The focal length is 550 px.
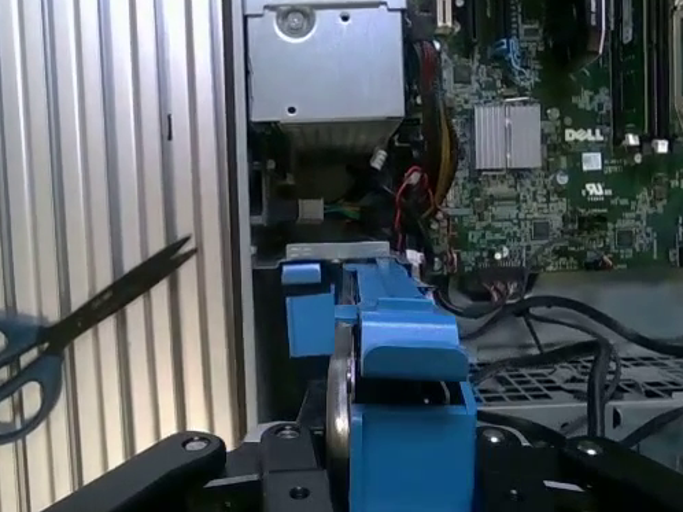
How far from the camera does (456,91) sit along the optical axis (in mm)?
358

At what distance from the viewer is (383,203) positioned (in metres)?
0.31

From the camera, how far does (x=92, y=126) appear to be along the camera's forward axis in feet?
1.22

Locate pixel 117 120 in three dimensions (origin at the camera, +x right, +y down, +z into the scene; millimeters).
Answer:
(-157, -95, 373)

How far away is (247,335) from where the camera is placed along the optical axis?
0.729ft

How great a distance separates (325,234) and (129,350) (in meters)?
0.19

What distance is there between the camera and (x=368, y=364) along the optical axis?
104 millimetres

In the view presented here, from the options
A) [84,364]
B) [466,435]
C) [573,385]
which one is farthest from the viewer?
[84,364]

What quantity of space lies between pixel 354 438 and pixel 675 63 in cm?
37.7

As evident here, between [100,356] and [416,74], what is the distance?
286 mm

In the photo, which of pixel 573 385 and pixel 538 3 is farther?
pixel 538 3

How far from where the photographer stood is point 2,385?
37.5 cm

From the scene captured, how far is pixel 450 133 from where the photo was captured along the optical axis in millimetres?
299

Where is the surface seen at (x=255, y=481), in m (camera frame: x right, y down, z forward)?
(-0.016, 0.042, 0.103)

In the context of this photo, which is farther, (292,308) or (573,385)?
(573,385)

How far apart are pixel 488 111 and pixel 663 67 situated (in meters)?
0.12

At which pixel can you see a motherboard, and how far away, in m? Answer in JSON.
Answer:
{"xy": [582, 105], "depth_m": 0.362}

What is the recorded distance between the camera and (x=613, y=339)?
379mm
